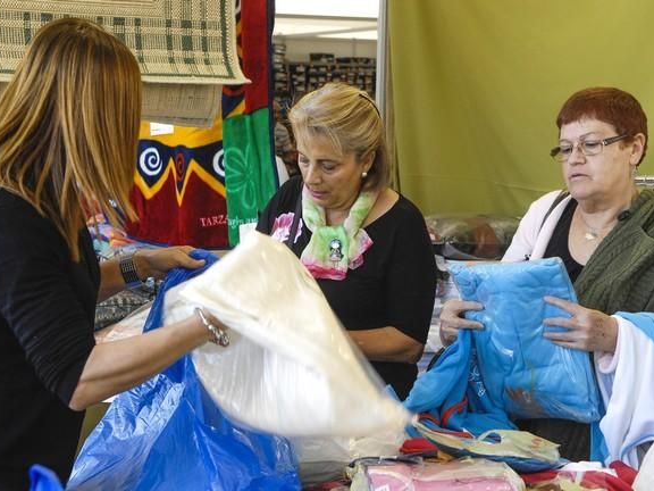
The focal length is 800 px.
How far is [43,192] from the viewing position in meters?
1.08

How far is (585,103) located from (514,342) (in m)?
0.56

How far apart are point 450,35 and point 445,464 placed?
2656 millimetres

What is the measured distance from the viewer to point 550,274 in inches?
59.9

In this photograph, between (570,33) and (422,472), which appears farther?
(570,33)

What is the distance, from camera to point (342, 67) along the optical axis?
4.54m

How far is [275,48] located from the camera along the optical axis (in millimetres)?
4369

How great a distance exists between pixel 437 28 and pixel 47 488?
299 centimetres

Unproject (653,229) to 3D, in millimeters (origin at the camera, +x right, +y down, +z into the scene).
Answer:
(668, -34, 1652)

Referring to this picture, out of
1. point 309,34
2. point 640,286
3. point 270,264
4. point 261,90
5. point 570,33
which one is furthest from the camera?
point 309,34

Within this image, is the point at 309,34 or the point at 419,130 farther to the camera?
the point at 309,34

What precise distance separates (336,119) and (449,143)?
208cm

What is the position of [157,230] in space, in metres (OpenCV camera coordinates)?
(-0.60, -0.05, 2.85)

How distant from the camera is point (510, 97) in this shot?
3.45 metres

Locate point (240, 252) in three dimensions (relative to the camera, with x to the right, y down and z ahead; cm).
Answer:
(-12, 1, 107)

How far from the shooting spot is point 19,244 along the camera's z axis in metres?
1.01

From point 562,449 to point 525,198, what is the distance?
1.99 metres

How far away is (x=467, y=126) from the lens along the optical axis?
3.64 metres

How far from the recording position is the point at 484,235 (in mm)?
3109

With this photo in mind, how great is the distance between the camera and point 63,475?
1.21 meters

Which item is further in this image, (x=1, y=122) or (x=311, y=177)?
(x=311, y=177)

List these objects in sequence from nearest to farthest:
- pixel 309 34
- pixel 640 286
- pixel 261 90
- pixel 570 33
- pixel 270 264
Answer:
pixel 270 264 → pixel 640 286 → pixel 261 90 → pixel 570 33 → pixel 309 34

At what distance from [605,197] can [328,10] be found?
131 inches
